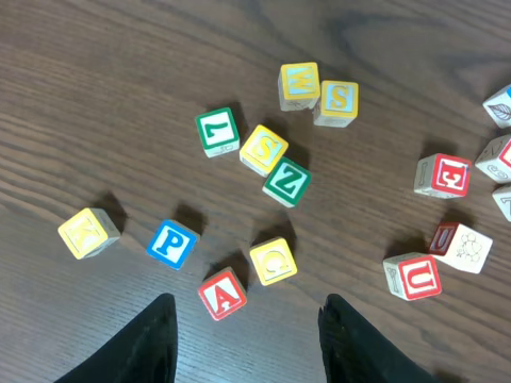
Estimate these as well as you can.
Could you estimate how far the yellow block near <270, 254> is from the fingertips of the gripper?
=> I'd put it at 17.7 centimeters.
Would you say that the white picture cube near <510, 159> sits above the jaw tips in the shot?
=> Yes.
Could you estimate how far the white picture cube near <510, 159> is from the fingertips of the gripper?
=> I'd put it at 29.2 centimeters.
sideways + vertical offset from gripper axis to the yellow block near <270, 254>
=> Aligning the claw with the yellow block near <270, 254> in the gripper frame takes 2.0 centimeters right and 9.1 centimeters down.
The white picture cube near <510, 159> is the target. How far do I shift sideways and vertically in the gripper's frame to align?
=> It's 21.7 centimeters right and 2.7 centimeters down in the gripper's frame.
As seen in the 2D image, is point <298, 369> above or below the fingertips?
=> In the 2D image, point <298, 369> is below the fingertips.
